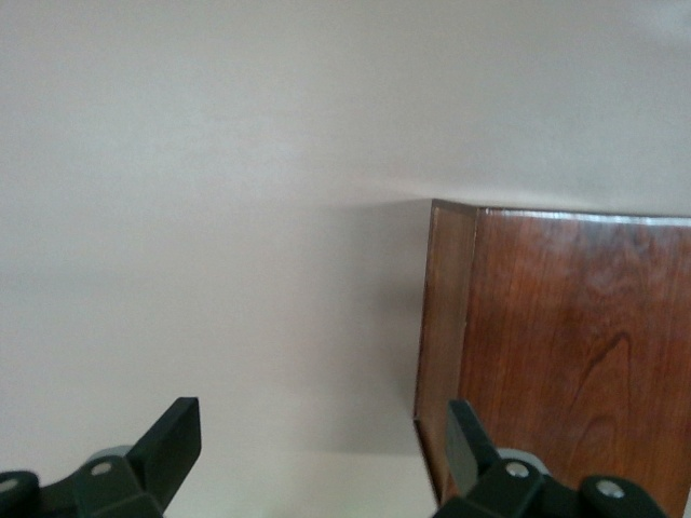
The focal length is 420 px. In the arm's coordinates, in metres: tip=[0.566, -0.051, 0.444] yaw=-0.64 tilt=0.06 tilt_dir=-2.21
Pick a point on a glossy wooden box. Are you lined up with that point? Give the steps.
Glossy wooden box: at (557, 312)
Spot straight below the gripper: (341, 260)
Gap right in the image ≈ 0.212 m
Gap up in the image ≈ -0.025 m
Image right, in the arm's axes = (cos(yaw), sin(yaw)) = (cos(-0.64), sin(-0.64)) = (0.802, -0.597)
Image up, in the arm's axes = (-sin(yaw), cos(yaw)) = (0.597, 0.802)
Move = gap right × image right + gap up × image up = 0.212 × (0.802, -0.597) + (-0.025) × (0.597, 0.802) = (0.155, -0.147) m
New position = tip + move = (0.566, -0.051) + (0.155, -0.147) = (0.721, -0.198) m
Length of the move = √(0.155² + (-0.147)²) = 0.214 m
Lined up (within 0.02 m)? 0.214 ≥ 0.02, so no
